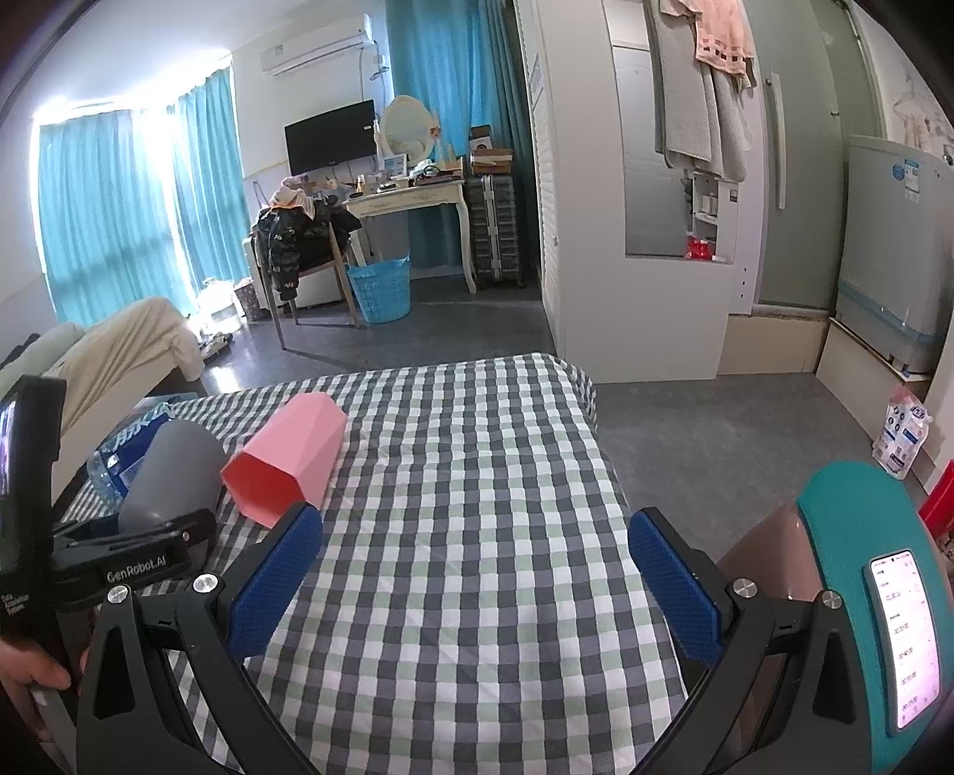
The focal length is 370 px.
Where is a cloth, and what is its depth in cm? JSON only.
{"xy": [471, 620], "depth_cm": 15.7}
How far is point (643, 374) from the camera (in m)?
1.185
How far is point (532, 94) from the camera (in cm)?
124.7
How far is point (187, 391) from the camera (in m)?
1.380
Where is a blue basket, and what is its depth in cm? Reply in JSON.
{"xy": [382, 286], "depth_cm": 182.1}
